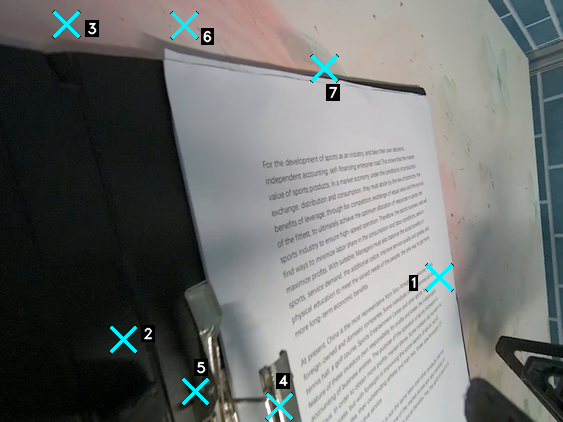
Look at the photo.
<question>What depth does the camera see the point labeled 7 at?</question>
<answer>17.0 centimeters</answer>
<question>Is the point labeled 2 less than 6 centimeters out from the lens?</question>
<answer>No</answer>
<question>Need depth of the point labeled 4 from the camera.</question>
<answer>13.3 centimeters</answer>
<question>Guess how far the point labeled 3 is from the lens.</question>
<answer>9.8 centimeters</answer>
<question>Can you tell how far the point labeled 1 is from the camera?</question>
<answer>24.4 centimeters</answer>
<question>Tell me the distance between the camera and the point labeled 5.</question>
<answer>11.0 centimeters</answer>
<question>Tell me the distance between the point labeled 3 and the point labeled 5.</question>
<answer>11.6 centimeters</answer>
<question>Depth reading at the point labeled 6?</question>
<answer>12.1 centimeters</answer>
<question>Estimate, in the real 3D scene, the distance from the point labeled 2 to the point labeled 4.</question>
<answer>7.3 centimeters</answer>
